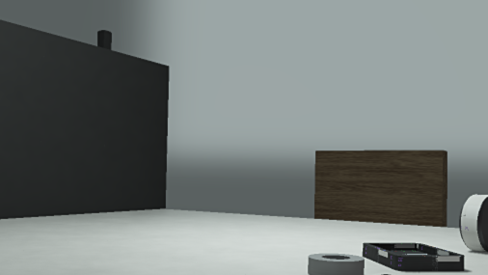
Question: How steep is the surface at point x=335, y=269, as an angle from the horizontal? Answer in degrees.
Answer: 90°

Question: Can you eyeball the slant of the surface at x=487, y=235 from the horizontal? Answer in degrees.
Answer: 89°

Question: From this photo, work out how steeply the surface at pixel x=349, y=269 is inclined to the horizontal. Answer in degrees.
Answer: 90°

